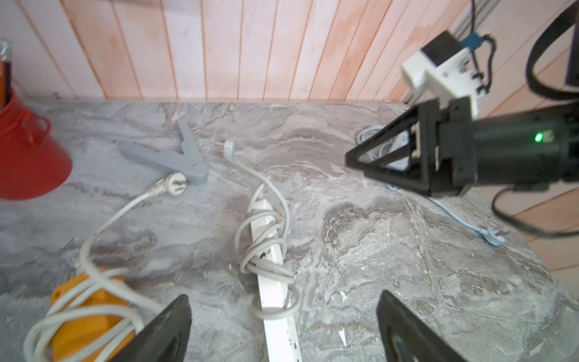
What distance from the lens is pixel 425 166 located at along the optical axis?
0.166 meters

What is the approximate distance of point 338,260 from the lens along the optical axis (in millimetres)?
337

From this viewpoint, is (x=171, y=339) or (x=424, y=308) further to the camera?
(x=424, y=308)

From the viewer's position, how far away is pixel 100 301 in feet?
0.658

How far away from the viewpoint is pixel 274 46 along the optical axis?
1.477 feet

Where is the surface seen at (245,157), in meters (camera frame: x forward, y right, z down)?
(0.402, -0.078, -0.050)

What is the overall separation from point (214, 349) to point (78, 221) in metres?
0.242

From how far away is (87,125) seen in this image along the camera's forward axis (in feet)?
1.169

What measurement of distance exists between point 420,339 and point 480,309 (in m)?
0.444

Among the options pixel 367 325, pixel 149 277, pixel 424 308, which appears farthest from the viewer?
pixel 424 308

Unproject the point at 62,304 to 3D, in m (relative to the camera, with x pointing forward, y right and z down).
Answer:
(0.187, -0.206, 0.103)

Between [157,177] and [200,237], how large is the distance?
124 millimetres

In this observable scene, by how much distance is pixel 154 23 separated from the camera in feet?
1.124

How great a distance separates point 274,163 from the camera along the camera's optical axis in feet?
1.355

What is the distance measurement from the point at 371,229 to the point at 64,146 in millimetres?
539

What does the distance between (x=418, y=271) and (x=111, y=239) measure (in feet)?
1.598

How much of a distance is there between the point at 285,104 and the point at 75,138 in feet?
1.358

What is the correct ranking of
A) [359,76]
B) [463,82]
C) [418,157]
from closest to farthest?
[418,157], [463,82], [359,76]

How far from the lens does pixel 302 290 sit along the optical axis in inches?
11.80

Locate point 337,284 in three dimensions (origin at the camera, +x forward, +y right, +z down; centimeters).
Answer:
(31.6, 8.3, 14.5)

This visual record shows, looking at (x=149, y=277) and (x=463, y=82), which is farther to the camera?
(x=149, y=277)

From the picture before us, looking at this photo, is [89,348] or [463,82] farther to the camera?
[463,82]

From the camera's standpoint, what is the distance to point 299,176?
16.12 inches
